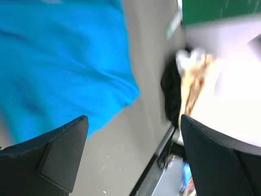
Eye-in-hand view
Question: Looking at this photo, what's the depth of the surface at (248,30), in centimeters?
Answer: Around 54.5 cm

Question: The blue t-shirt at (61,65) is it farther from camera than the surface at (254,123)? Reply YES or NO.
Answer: NO

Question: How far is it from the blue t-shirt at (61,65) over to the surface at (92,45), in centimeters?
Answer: Around 4.8 cm

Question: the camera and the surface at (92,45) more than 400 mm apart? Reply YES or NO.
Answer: NO

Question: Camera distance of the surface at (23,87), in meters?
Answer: Around 0.175 m

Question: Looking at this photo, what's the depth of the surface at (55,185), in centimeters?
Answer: Around 8.9 cm

